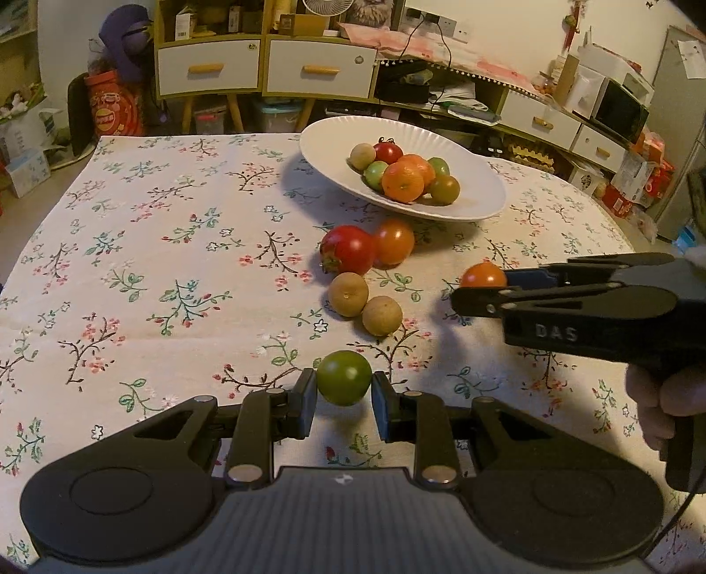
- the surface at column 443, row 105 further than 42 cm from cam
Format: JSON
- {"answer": true}
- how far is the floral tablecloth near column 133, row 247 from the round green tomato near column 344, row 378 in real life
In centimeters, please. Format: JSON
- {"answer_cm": 19.8}
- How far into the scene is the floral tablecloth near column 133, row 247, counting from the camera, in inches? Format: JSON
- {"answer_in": 8.6}
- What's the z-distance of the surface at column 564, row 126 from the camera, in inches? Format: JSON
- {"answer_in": 42.1}
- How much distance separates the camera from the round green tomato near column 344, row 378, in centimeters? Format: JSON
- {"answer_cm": 14.3}
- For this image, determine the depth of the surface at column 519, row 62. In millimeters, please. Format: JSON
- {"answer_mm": 1061}
